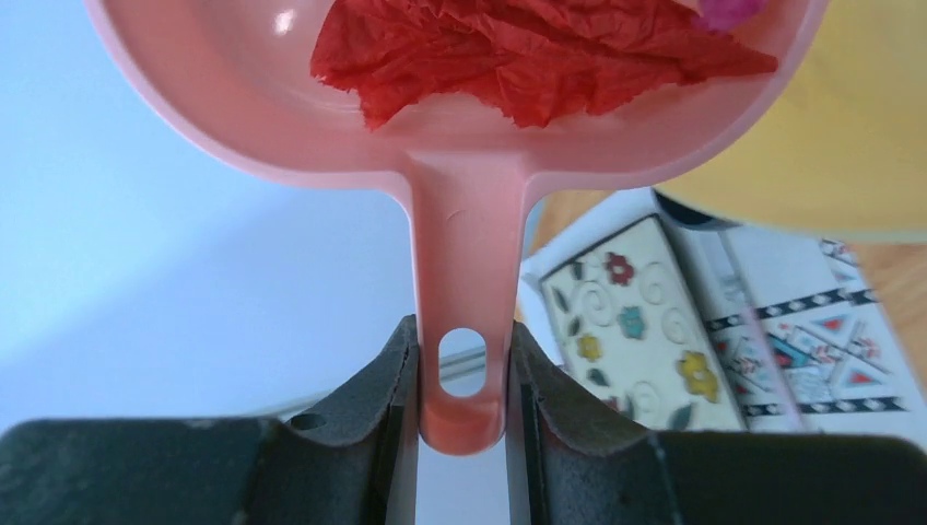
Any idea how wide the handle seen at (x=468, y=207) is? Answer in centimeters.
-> 2.3 centimeters
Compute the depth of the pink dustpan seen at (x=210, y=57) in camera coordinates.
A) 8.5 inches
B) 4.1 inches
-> B)
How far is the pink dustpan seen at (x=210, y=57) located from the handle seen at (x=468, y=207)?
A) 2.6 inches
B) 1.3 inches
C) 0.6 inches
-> A)
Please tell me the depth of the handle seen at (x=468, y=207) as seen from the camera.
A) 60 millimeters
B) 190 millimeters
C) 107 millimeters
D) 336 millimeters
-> C)
